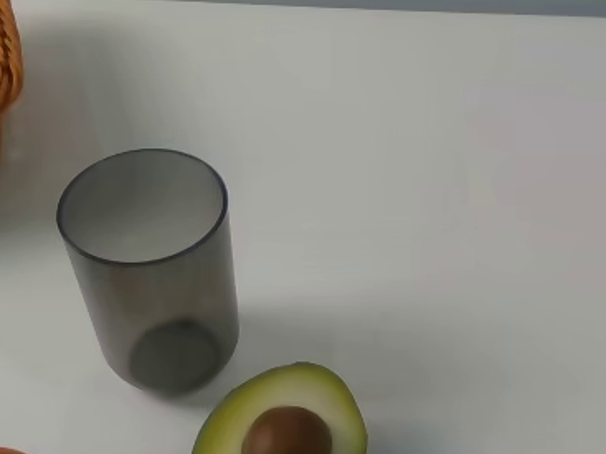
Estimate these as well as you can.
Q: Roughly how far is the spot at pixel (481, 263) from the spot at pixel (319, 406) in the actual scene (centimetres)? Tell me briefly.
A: Between the spot at pixel (481, 263) and the spot at pixel (319, 406), the distance is 15.1cm.
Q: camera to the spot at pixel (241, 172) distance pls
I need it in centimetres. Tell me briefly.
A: From the viewpoint of this photo, the spot at pixel (241, 172) is 57.0cm away.
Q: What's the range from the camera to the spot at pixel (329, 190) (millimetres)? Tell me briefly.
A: Relative to the camera, the spot at pixel (329, 190) sits at a depth of 559mm.
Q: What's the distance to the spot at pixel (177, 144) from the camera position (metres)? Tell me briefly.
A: The camera sees the spot at pixel (177, 144) at a depth of 0.588m.
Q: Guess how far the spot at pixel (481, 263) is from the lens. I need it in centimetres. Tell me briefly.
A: From where the picture was taken, the spot at pixel (481, 263) is about 51.9cm away.
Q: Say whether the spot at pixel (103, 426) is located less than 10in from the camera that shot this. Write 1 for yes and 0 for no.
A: 0
